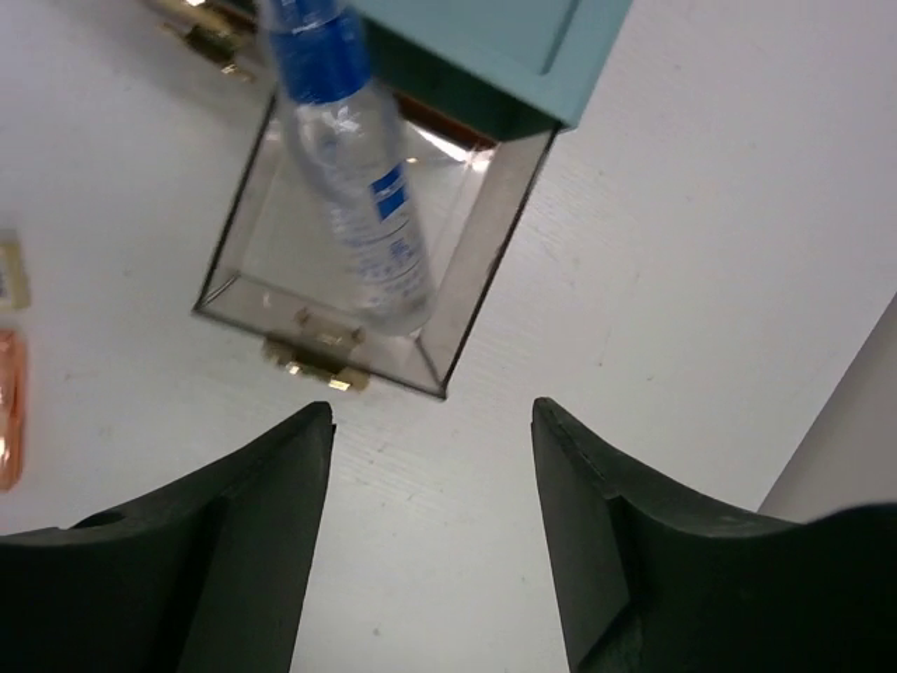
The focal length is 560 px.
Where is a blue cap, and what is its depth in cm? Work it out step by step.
Position in the image: (323, 62)
Endpoints: (279, 72), (364, 49)
Span in pixels = √((364 - 279)² + (72 - 49)²) = 88 px
Real span ≈ 2.2 cm
Distance from the camera = focal length · real span / span in pixels = 560 · 2.2 / 88 = 14.0 cm
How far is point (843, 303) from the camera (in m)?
0.37
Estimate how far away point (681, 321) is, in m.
0.35
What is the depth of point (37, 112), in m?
0.25
